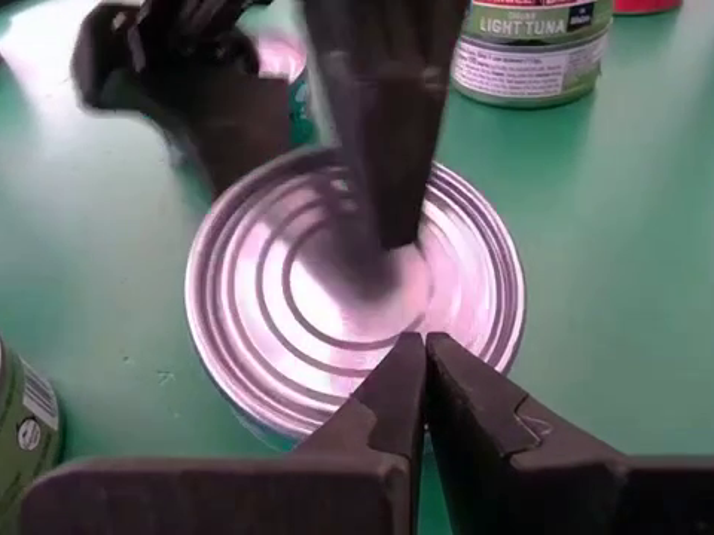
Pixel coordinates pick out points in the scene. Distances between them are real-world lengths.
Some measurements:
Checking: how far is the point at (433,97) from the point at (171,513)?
The 3D distance between the point at (433,97) and the point at (171,513) comes to 3.5 inches.
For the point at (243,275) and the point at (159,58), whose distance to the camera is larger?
Between the point at (159,58) and the point at (243,275), the one that lies farther from the camera is the point at (159,58).
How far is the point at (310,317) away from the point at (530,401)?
In the real scene, the point at (310,317) and the point at (530,401) are separated by 2.6 inches, point to point.
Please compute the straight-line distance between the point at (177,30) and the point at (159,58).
Measured point to point, the point at (177,30) and the point at (159,58) are 0.4 inches apart.
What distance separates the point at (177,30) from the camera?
The point at (177,30) sits 5.9 inches from the camera.
